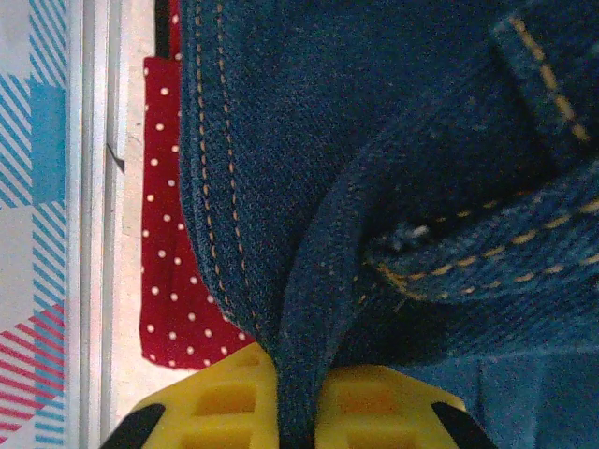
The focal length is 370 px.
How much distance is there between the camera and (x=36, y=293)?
0.28 metres

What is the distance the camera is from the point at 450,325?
0.08 meters

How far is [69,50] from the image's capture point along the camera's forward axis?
0.871 ft

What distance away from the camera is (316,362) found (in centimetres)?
6.2

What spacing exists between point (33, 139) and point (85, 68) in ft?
0.21

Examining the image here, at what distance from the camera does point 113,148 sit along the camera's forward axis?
25.9 centimetres

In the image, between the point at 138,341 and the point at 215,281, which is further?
the point at 138,341

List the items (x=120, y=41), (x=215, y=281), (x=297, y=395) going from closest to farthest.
1. (x=297, y=395)
2. (x=215, y=281)
3. (x=120, y=41)

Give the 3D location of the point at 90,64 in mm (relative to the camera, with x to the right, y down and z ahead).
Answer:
(-146, -116, 261)

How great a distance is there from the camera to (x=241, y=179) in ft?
0.27

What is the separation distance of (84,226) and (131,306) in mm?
77

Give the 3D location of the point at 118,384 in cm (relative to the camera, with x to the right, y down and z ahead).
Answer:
(-13.2, 11.9, 27.3)

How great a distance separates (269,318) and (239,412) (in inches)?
0.78

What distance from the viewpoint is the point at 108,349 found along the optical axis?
28.1 centimetres

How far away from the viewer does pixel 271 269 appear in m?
0.08

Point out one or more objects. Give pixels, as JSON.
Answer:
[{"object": "red dotted skirt", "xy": [174, 271]}]

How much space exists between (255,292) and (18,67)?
261 mm

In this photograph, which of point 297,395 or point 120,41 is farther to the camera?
point 120,41
